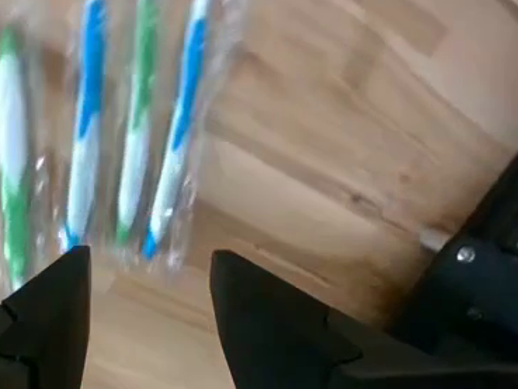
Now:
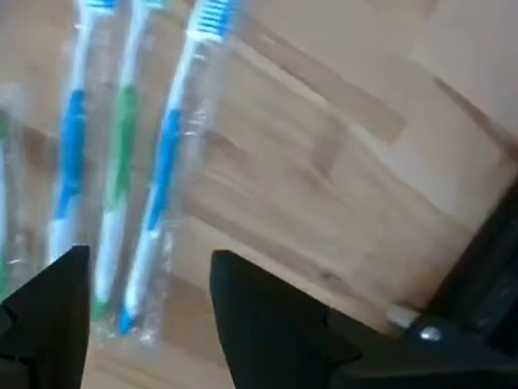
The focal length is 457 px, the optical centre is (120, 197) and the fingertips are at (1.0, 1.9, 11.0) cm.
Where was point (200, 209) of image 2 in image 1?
[225, 128]
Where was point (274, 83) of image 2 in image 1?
out of view
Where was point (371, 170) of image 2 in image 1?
[406, 84]
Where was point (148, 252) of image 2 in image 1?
[172, 174]
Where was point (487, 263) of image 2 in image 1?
out of view
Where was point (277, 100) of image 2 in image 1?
[309, 10]
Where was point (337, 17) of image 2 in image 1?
out of view
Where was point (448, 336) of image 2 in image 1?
[482, 257]
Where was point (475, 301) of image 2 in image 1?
[513, 220]
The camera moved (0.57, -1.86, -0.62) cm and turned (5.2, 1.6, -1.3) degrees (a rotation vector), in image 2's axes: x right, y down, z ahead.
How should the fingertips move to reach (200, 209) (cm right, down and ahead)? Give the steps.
Match in image 1: (225, 128)
Lens distortion: small
Without the rotation = (225, 128) rotated by (-5.2, -1.6, 1.3) degrees = (212, 172)
Shift in y = 172 - 209 = -37 px
Pixels from centre = 172 - 197 = -25 px
Depth = (focal length · move down - pixels from centre · move ahead) / shift = (457 · (-1.86) - (-25) · (-0.62)) / (-37) = (-850.02 - 15.5) / (-37) = -865.52 / (-37) = 23.4 cm
Right of the camera = (x - centre x) · depth / focal length = (200 - 120) · 23.4 / 457 = 4.1 cm
Down from the camera = (y - centre y) · depth / focal length = (209 - 197) · 23.4 / 457 = 0.6 cm
Offset = (right, down, depth) - fingertips = (4.1, 0.6, 23.4) - (1.0, 1.9, 11.0) = (3.1, -1.3, 12.4) cm
Is that point where the fingertips would close? no
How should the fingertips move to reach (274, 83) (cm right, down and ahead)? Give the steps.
Match in image 1: out of view, so can't triangulate
Depth ≈ 23.1 cm
Right of the camera = (x - centre x) · depth / focal length = (274 - 120) · 23.1 / 457 = 7.8 cm
Down from the camera = (y - centre y) · depth / focal length = (83 - 197) · 23.1 / 457 = -5.8 cm
Offset = (right, down, depth) - fingertips = (7.8, -5.8, 23.1) - (1.0, 1.9, 11.0) = (6.8, -7.7, 12.1) cm
Is that point where the fingertips would close? no
